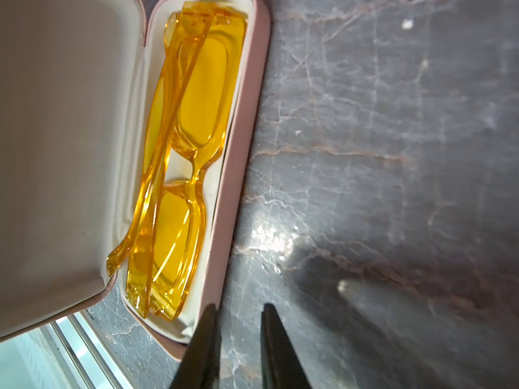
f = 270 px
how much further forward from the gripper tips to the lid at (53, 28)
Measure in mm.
60 millimeters

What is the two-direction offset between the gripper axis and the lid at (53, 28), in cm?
7.8 centimeters left, 8.7 centimeters up

